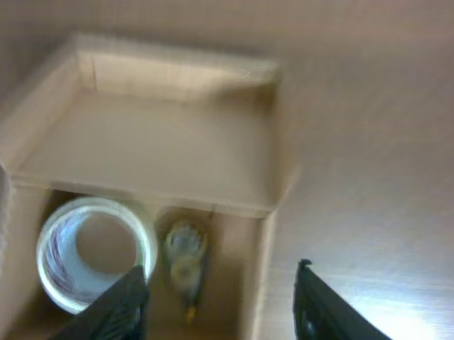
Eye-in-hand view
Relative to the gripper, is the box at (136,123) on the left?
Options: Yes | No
Yes

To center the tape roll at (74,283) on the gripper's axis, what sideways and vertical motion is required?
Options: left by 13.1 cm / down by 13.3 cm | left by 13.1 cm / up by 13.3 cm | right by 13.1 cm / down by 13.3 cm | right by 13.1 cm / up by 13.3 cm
left by 13.1 cm / down by 13.3 cm

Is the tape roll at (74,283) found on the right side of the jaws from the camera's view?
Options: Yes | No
No

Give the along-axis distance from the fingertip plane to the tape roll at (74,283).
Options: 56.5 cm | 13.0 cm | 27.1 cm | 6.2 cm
13.0 cm

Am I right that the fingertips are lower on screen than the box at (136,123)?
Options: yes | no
yes

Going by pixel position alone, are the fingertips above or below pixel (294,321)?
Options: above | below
above

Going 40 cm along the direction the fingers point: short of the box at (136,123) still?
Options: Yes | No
No

